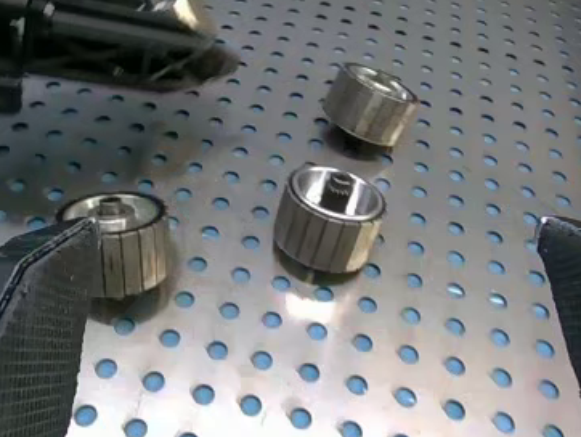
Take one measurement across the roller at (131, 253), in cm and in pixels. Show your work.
Real size ≈ 3.6 cm
Edge pixels: (104, 193), (149, 290)
Size in pixels = √((149 − 104)² + (290 − 193)²) = 107 px
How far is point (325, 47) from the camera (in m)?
0.332
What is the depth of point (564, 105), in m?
0.317
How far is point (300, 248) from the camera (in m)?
0.218
